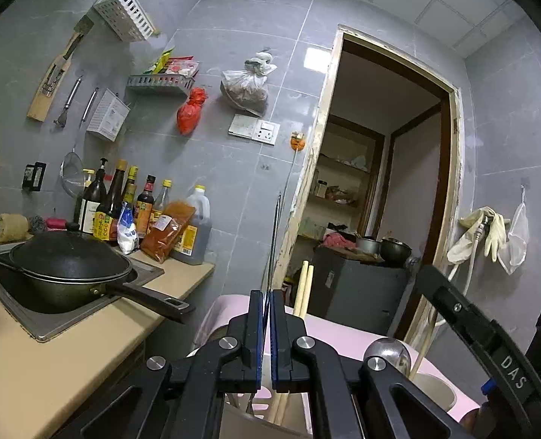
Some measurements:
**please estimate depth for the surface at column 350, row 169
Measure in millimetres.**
Somewhere near 2158 mm.

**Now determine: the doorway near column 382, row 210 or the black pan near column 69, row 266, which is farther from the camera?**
The doorway is the more distant one.

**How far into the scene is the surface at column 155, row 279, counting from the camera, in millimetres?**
Looks like 487 mm.

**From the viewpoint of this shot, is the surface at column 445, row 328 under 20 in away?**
no

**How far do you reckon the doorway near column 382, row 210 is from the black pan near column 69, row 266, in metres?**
Best guess: 2.103 m.

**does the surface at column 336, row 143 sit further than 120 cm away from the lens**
yes

